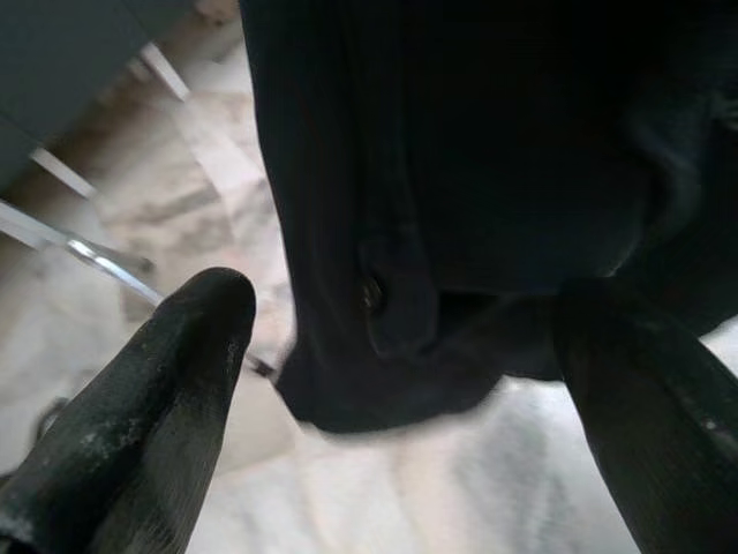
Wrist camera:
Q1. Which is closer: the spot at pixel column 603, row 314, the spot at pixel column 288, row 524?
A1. The spot at pixel column 603, row 314.

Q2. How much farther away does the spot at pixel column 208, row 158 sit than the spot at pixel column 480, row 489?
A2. About 455 millimeters.

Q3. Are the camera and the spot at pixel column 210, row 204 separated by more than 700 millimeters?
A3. Yes.

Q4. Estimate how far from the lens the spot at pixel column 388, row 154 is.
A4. About 93 millimeters.

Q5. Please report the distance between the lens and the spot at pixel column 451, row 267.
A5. About 103 millimeters.

